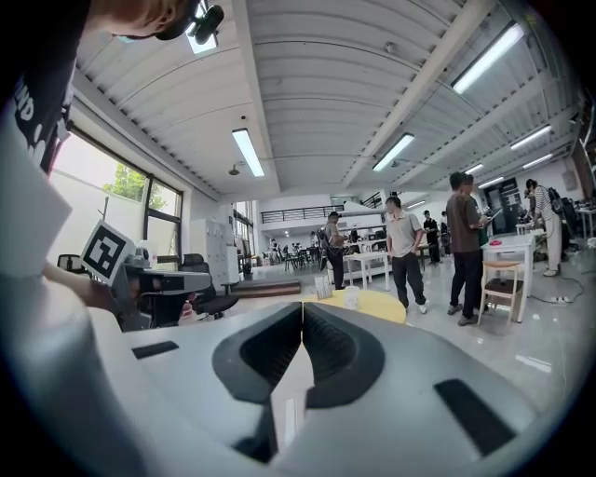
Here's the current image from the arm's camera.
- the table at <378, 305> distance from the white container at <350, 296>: 0.6 feet
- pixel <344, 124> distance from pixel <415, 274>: 8.0 feet
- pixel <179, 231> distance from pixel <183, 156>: 5.2 feet
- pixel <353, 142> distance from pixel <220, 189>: 11.8 feet
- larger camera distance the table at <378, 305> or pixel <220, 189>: pixel <220, 189>
